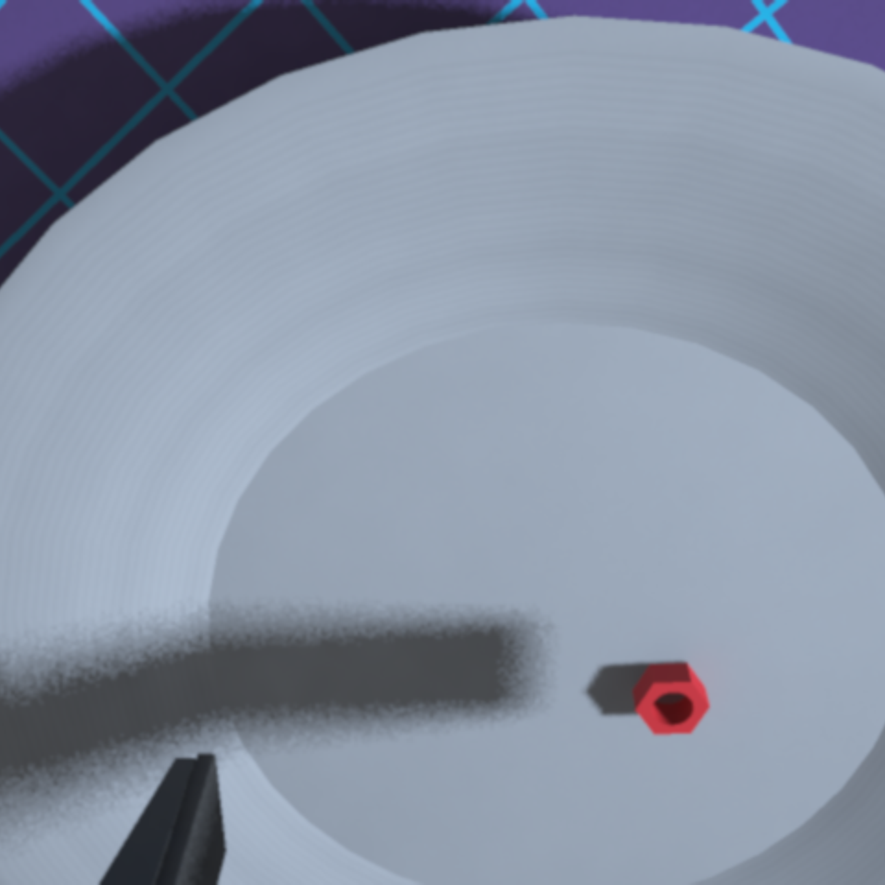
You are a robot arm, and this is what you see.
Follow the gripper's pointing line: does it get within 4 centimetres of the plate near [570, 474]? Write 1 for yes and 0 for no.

1

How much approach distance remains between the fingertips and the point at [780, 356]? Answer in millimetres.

32 millimetres along the approach axis.

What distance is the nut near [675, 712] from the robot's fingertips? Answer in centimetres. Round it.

I'd put it at 4 centimetres.

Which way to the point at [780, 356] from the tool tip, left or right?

Right, that's it.

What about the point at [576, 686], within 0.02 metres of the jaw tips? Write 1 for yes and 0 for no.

0

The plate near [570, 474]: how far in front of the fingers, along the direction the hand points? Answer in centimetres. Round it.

3 centimetres or so.

